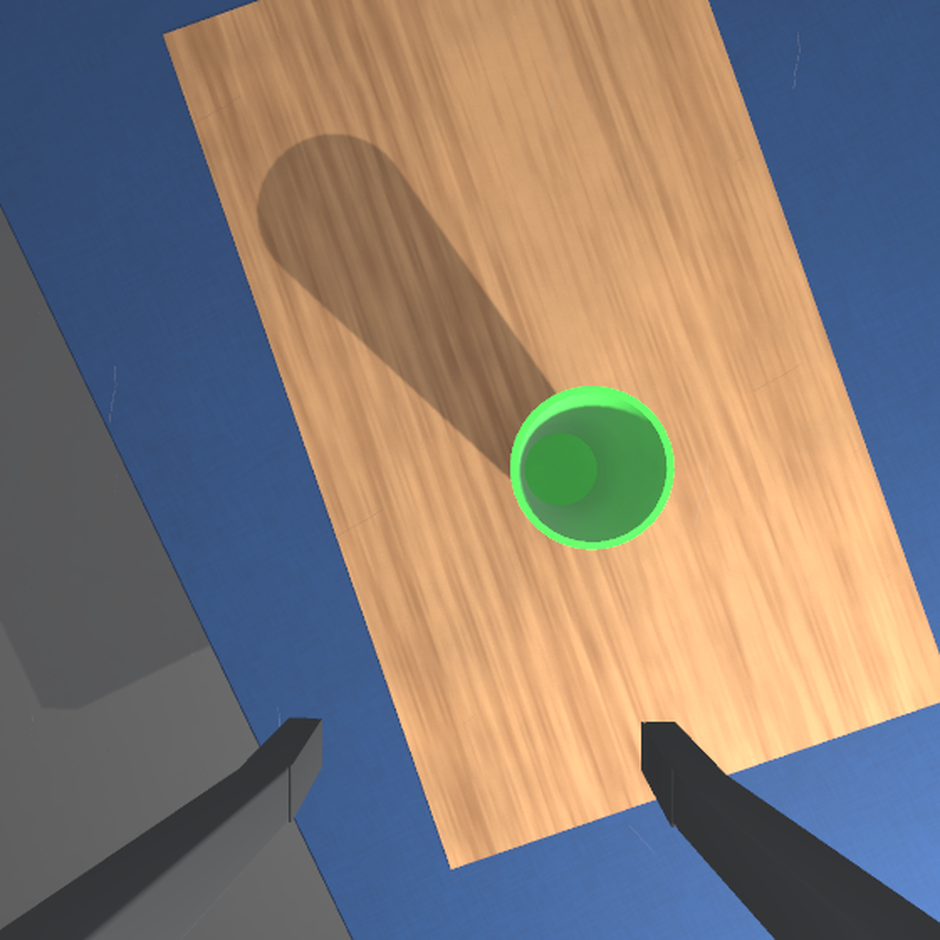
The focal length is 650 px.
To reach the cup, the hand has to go right.
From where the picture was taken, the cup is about 36 centimeters away.
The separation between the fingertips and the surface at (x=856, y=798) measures 33 centimeters.
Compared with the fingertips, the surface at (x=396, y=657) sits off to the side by 5 centimeters left.
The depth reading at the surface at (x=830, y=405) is 37 centimeters.
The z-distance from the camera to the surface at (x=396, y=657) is 37 centimeters.
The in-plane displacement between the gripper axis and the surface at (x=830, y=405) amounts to 20 centimeters right and 10 centimeters up.
